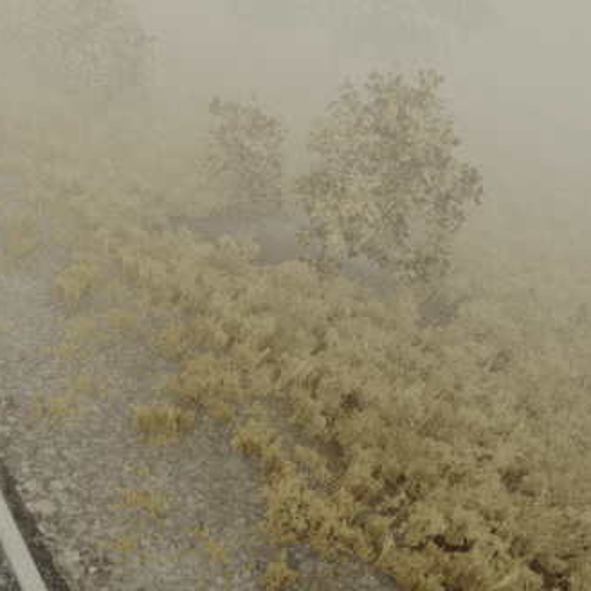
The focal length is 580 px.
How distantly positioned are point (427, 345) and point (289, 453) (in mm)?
4752

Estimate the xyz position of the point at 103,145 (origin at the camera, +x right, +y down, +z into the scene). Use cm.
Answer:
(-460, -346, 1396)

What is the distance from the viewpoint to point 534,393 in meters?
9.70

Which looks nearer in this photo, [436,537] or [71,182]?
[436,537]

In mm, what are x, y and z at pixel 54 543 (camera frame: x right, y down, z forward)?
(-2158, 2220, 4752)

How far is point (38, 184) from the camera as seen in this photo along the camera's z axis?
10716 millimetres

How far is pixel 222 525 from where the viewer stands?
5.54m

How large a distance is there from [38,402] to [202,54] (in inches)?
995

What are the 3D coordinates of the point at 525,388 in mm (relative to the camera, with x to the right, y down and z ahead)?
(3991, 1697, 10322)

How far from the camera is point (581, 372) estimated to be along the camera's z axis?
10.6m

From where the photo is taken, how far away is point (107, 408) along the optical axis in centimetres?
653

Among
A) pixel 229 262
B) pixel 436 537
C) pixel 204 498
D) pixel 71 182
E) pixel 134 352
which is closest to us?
pixel 204 498

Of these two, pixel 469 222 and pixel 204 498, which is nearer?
pixel 204 498

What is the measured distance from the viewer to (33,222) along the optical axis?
1003 cm

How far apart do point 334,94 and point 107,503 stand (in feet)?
85.2

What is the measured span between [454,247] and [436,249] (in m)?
1.81

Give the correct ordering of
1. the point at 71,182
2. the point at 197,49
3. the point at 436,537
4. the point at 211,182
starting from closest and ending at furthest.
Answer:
1. the point at 436,537
2. the point at 71,182
3. the point at 211,182
4. the point at 197,49

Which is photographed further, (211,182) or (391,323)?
(211,182)

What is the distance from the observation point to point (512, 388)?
9.69 m

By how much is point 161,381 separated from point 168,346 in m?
0.56

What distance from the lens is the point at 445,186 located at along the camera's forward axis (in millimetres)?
11718

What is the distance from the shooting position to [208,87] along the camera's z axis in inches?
883

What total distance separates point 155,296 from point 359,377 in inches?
135
